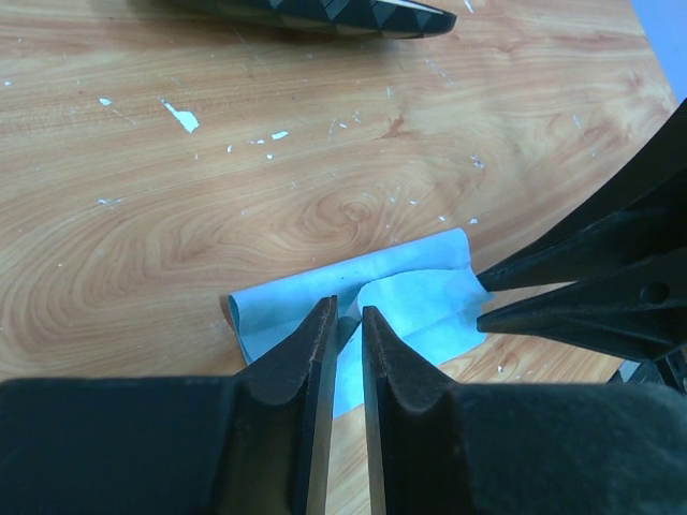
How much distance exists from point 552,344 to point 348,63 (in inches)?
8.15

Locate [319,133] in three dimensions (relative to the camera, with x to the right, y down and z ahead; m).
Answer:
(-0.015, -0.063, 0.206)

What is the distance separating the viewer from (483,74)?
0.301m

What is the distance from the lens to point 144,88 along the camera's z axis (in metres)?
0.165

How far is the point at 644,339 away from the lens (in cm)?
18.8

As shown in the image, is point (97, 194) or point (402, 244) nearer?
point (97, 194)

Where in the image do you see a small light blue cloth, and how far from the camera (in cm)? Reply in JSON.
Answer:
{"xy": [419, 306], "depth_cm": 20.1}

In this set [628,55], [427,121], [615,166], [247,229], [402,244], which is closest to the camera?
[247,229]

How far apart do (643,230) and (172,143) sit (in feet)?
0.652

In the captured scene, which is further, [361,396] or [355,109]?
[355,109]

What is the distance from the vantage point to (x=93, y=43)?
0.521ft

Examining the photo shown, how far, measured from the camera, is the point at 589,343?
0.199 metres

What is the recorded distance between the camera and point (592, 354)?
280 mm

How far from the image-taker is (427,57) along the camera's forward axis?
270 mm

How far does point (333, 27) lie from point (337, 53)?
0.050m

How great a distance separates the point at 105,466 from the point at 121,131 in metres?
0.156

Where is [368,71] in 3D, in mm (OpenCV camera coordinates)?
(11, -108, 237)

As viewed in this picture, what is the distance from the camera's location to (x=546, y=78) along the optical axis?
0.353m
